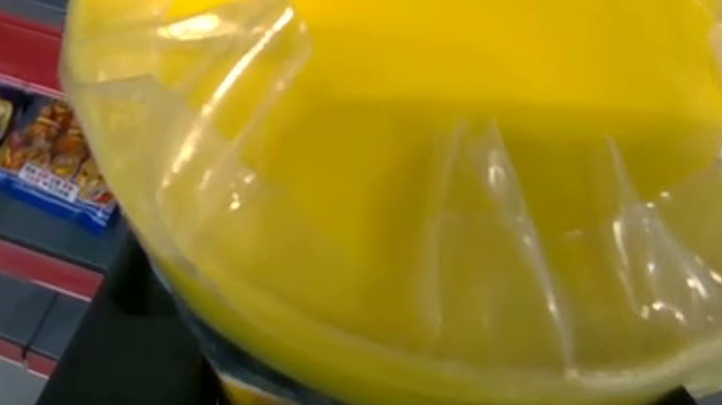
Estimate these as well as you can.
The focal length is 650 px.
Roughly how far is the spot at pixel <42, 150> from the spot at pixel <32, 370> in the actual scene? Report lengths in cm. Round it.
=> 53 centimeters
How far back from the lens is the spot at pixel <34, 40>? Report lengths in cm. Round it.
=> 31 centimeters
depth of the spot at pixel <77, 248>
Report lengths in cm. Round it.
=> 68 centimeters
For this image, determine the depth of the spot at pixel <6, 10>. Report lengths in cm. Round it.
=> 31 centimeters
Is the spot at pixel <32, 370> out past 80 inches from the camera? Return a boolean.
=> false
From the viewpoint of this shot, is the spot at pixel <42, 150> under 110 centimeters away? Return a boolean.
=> true
